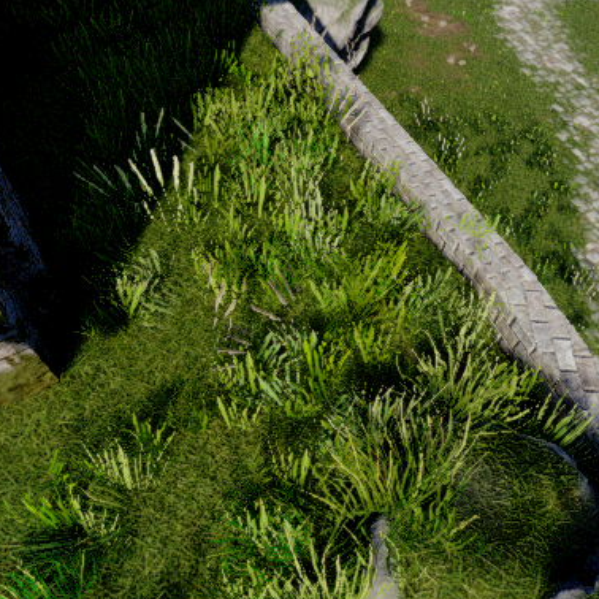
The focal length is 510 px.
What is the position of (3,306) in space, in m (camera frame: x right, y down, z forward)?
(-1.96, 0.07, 3.60)

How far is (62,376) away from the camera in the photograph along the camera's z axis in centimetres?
434

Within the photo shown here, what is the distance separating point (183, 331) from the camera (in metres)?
4.69

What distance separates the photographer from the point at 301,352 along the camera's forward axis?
4570 mm

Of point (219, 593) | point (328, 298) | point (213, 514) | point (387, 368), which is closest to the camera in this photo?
point (219, 593)

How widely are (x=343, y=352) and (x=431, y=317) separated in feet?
3.22

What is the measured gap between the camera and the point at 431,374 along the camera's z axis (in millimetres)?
4160

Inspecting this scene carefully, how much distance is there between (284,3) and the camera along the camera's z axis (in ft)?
27.7

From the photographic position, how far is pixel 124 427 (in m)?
4.16

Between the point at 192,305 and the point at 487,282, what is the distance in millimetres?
3013

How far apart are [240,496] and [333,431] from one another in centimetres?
86

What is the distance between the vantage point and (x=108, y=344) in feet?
15.0

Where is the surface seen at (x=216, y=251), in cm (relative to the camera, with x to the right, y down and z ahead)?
(-75, -43, 485)

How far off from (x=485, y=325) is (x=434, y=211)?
1519 millimetres

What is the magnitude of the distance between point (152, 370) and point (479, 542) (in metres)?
2.93

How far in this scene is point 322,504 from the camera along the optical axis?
3780mm

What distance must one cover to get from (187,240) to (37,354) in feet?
6.20

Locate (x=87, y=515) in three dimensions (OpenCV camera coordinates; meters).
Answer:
(-1.44, 1.50, 3.55)

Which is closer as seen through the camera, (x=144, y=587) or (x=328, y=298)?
(x=144, y=587)

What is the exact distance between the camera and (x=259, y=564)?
11.6 feet

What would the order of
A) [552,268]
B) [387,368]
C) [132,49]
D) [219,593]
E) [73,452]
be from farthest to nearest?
[552,268], [132,49], [387,368], [73,452], [219,593]

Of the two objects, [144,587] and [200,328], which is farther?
[200,328]

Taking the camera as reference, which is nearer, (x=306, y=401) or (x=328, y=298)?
(x=306, y=401)
